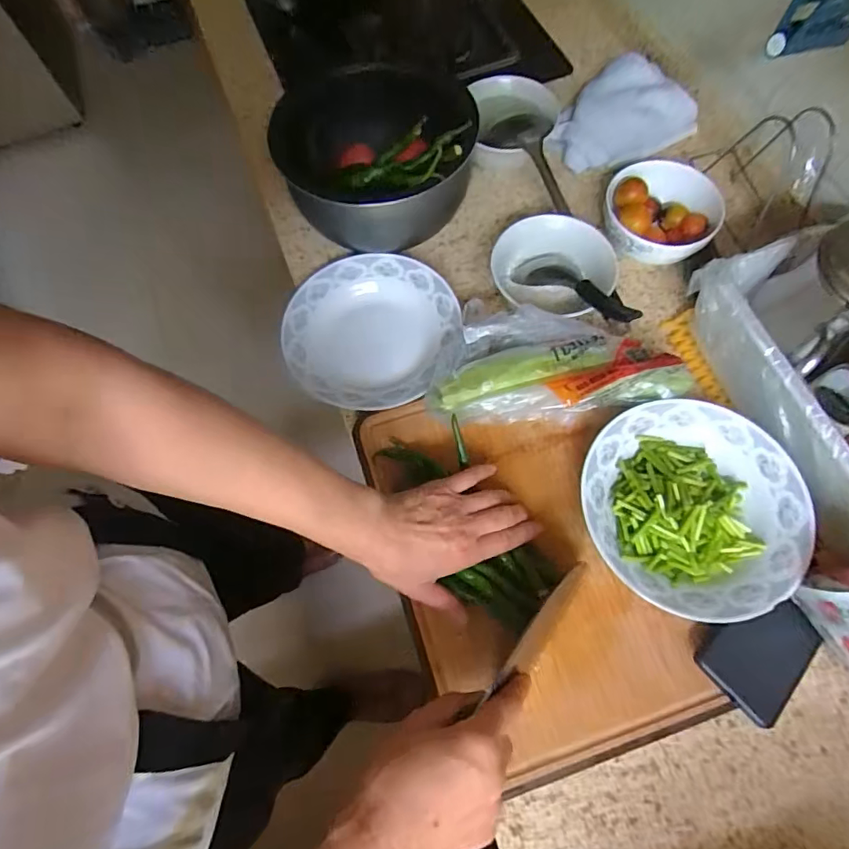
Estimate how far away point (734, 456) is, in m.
0.453
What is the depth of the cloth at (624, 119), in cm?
66.0
